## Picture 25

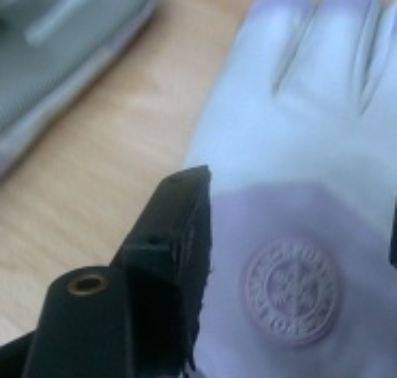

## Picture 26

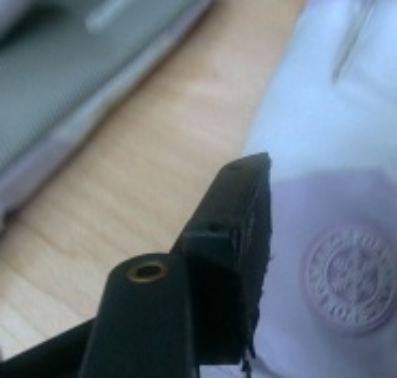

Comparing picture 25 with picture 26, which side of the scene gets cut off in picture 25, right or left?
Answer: left
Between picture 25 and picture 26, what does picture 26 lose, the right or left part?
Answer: right
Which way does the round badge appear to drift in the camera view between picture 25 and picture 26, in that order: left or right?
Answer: right
